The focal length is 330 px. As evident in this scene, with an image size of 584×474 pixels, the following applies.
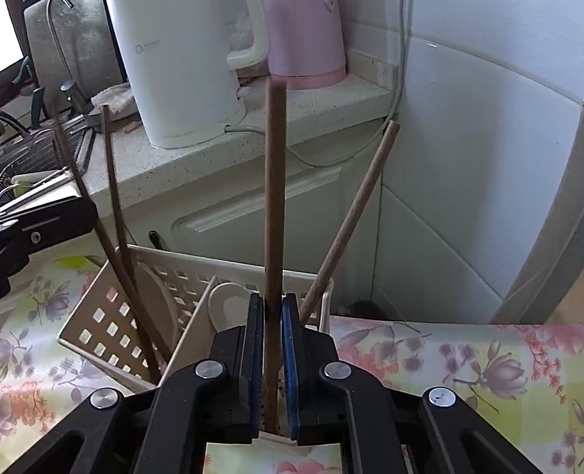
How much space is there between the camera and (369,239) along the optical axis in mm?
729

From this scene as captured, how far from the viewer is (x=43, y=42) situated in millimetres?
571

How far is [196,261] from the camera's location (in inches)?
7.76

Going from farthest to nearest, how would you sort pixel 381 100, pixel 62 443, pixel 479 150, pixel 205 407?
pixel 381 100, pixel 479 150, pixel 205 407, pixel 62 443

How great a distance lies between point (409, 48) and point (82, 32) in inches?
29.81

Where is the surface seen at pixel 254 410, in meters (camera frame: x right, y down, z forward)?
(-0.008, 0.042, 0.072)

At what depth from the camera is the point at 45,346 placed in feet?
1.053

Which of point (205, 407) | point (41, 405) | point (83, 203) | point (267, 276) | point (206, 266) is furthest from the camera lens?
point (41, 405)

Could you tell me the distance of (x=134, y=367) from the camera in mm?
218

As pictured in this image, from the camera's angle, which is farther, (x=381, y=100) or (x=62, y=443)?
(x=381, y=100)

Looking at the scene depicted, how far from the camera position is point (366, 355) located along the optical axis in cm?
29.2

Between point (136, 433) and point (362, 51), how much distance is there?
0.590m

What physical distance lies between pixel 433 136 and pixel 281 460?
44.8 cm

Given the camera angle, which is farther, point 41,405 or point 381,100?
point 381,100

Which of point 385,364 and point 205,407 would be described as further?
point 385,364

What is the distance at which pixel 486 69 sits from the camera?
301mm

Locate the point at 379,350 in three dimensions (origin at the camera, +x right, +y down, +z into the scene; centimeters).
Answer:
(8.3, 10.6, 29.3)

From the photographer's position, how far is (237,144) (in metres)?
0.421

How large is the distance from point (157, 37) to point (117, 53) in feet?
1.557

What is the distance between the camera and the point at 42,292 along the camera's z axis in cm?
38.0

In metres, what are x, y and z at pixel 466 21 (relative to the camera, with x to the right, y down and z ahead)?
(0.208, -0.246, 0.289)

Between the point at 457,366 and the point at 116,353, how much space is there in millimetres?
288

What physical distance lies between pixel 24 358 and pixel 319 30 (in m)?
0.635
